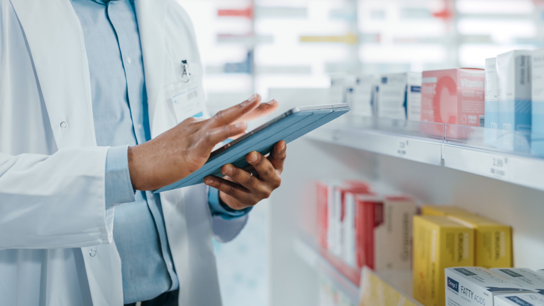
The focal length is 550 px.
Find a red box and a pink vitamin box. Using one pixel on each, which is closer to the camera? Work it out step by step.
Red box: pixel (366, 227), depth: about 100.9 cm
Pink vitamin box: pixel (453, 96), depth: about 71.8 cm
Depths: 71.8 < 100.9
Closer: pink vitamin box
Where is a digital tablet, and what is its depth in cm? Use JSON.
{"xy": [264, 139], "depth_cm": 62.9}
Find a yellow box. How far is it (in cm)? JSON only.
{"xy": [488, 240], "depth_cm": 79.5}
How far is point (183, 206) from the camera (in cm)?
87.3
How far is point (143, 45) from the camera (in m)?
0.867
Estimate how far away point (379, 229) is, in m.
1.002
